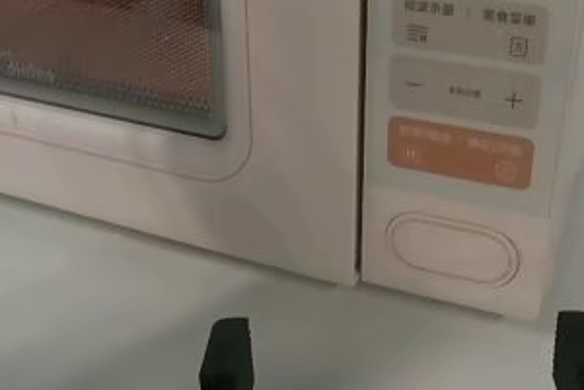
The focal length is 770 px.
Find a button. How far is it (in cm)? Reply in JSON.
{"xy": [491, 96], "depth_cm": 29.4}
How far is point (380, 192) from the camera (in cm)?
32.9
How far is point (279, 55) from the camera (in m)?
0.32
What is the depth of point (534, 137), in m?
0.29
